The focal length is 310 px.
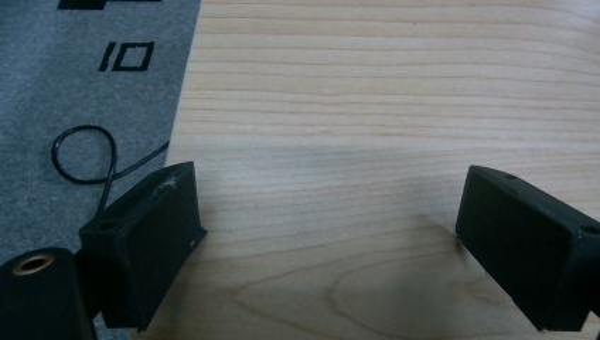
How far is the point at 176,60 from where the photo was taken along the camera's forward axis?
0.924 metres

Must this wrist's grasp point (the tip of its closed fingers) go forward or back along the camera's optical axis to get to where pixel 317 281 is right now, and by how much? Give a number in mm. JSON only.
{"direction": "back", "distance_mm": 18}

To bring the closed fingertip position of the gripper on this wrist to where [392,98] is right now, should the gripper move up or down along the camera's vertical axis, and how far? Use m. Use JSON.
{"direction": "up", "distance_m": 0.037}

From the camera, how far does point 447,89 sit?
5.13 inches

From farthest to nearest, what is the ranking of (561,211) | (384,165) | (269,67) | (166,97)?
(166,97) > (269,67) > (384,165) > (561,211)

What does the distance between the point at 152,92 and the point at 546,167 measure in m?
0.937

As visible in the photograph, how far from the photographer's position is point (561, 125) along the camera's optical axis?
12.3 centimetres

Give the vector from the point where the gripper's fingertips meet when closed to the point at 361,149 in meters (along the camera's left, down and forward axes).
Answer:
(-0.014, -0.015, 0.003)

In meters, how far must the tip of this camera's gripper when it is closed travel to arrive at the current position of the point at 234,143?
0.039

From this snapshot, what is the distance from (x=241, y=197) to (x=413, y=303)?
0.065 metres

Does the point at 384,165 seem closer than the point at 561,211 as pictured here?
No

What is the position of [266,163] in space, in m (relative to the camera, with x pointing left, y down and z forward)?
(0.012, -0.002, 0.113)

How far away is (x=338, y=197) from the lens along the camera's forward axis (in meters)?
0.108

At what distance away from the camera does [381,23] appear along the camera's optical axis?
0.148 metres

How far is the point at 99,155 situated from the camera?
782mm

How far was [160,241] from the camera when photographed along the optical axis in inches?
2.75

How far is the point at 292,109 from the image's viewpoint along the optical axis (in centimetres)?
12.4

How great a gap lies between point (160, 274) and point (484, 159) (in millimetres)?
115

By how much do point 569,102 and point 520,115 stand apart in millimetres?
24

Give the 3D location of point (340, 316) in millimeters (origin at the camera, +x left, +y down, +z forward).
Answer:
(-12, 44, 91)

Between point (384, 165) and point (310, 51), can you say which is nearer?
point (384, 165)

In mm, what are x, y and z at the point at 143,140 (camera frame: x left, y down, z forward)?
(409, -77, 799)

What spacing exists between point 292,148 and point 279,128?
1.0 cm

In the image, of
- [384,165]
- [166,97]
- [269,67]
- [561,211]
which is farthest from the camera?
[166,97]

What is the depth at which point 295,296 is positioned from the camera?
94mm

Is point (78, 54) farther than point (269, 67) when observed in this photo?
Yes

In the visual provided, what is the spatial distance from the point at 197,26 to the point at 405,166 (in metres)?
0.116
